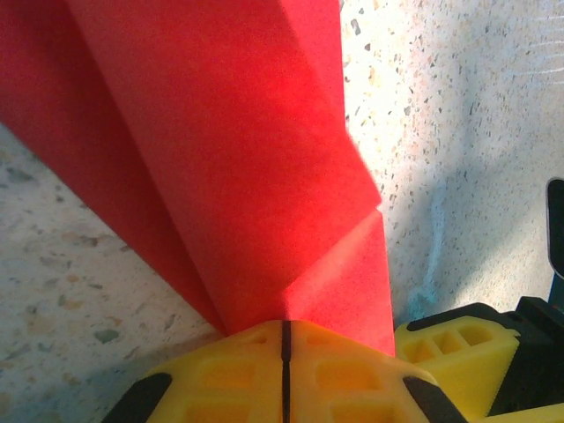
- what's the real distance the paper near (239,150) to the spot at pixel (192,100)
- 0.013 meters
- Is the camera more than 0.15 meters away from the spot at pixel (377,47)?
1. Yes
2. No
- 2
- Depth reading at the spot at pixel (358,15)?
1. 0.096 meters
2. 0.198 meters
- 1
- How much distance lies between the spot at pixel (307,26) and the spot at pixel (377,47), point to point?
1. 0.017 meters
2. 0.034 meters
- 2
